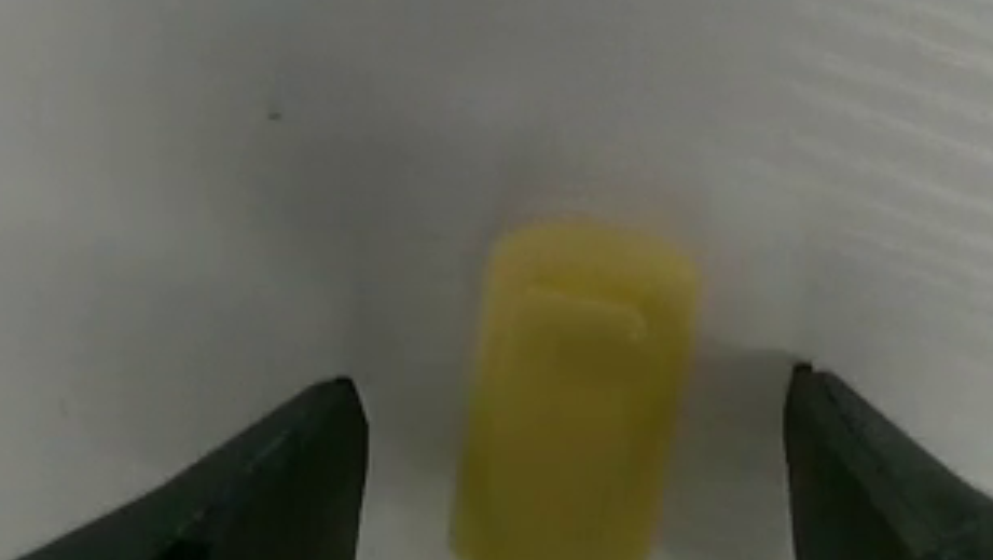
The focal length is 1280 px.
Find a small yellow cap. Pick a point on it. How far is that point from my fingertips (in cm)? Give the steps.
Where the fingertips would meet: pixel (572, 405), depth ≈ 14.9 cm
Small yellow cap: pixel (574, 419), depth ≈ 14.0 cm
Forward = object depth − fingertip depth = 14.0 − 14.9 = -0.9 cm
Right of the fingertips ≈ 0.0 cm
Down from the fingertips ≈ 0.0 cm
Straight-line distance = √(forward² + right² + down²) = √((-0.9)² + 0.0² + 0.0²) = 0.9 cm
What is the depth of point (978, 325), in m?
0.148
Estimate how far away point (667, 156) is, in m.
0.145
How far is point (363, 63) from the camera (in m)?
0.146
